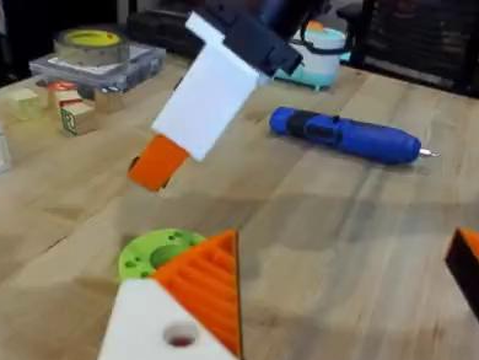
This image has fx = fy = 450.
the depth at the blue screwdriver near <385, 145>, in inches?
Roughly 22.8 in.
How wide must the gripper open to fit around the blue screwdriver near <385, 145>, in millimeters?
Roughly 43 mm.
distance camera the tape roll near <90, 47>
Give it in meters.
Roughly 0.667 m.
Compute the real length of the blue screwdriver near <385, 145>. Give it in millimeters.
Roughly 239 mm.
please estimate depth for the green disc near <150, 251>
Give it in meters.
Roughly 0.387 m.
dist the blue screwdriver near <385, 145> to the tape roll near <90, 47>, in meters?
Roughly 0.451 m.
